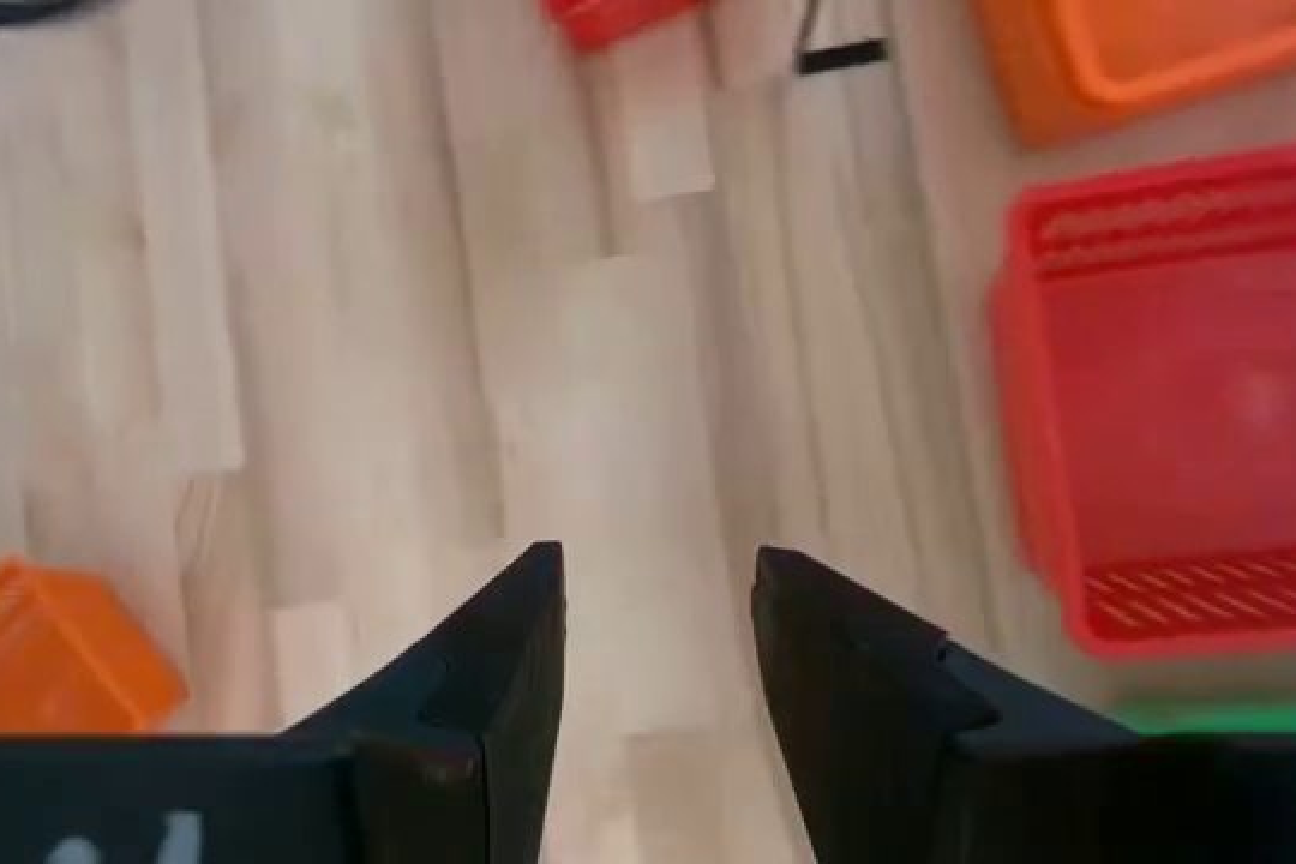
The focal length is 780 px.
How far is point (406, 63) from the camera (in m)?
0.424
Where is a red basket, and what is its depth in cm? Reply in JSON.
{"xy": [1184, 286], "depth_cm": 24.4}
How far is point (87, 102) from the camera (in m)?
0.448
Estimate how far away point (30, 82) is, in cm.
45.3
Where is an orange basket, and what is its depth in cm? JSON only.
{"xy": [37, 663], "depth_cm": 43.2}
